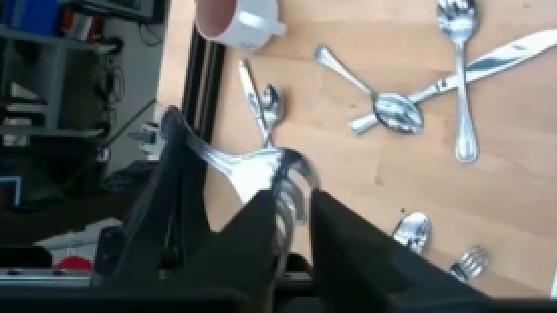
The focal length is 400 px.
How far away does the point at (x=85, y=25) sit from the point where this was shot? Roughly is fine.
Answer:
About 275 centimeters.
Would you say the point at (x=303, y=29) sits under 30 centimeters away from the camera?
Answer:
Nope.
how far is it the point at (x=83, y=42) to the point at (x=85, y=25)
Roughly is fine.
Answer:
About 17 centimeters.
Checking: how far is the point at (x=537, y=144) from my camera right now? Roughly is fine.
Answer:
About 38 centimeters.
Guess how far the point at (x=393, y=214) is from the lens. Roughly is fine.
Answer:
About 48 centimeters.
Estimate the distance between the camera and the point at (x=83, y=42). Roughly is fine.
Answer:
About 268 centimeters.
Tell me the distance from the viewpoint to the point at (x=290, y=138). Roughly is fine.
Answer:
About 58 centimeters.
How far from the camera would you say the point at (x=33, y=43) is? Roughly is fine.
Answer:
About 284 centimeters.
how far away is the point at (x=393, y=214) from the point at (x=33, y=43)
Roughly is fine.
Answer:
About 320 centimeters.
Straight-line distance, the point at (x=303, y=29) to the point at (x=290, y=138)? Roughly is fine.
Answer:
About 15 centimeters.
